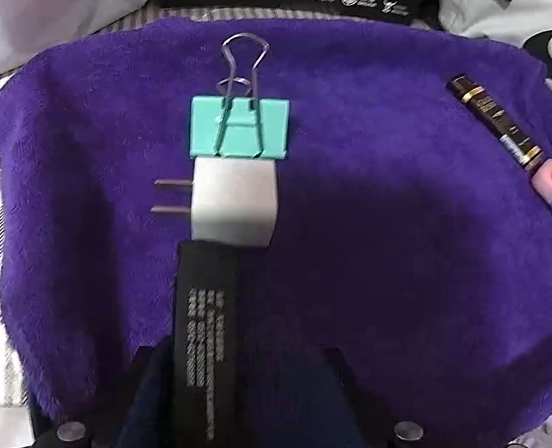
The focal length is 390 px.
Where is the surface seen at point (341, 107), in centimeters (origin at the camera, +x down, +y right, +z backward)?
(-6.4, 3.6, -20.3)

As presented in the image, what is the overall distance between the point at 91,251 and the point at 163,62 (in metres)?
0.099

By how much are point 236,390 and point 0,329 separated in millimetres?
95

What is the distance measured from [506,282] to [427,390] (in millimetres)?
74

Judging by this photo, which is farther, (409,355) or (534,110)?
(534,110)

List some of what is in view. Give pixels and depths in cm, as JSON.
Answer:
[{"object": "white charger cube", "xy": [234, 201], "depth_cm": 12.9}, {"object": "teal binder clip", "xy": [239, 128], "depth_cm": 16.4}, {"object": "flat black bar", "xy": [205, 325], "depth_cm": 11.9}, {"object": "purple towel", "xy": [371, 212], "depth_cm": 16.9}]

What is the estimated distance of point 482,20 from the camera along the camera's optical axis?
26.5 cm

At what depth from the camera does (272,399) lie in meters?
0.121

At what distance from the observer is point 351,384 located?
3.72 inches

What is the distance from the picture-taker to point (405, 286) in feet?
0.502

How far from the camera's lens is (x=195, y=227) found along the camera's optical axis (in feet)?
0.425

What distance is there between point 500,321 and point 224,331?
12.6cm

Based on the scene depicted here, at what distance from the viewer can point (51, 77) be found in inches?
5.69

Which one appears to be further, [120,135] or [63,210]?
[120,135]

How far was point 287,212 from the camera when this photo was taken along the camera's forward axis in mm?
161

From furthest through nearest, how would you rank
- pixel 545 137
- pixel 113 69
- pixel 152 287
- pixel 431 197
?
1. pixel 545 137
2. pixel 431 197
3. pixel 113 69
4. pixel 152 287

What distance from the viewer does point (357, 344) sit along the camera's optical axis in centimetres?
13.6

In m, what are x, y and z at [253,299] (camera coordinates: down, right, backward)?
(0.027, -0.008, -0.139)
